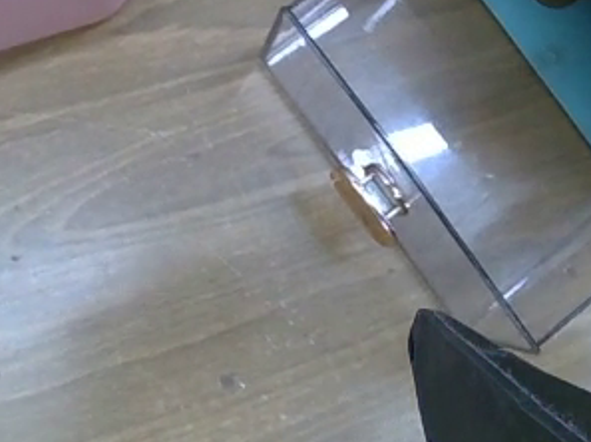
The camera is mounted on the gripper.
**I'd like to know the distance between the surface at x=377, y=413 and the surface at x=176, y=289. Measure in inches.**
around 4.2 inches

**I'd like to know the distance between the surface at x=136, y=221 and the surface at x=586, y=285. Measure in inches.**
around 8.3 inches

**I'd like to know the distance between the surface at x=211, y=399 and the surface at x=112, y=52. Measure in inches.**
around 6.3 inches

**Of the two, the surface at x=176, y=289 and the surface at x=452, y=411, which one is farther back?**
the surface at x=176, y=289

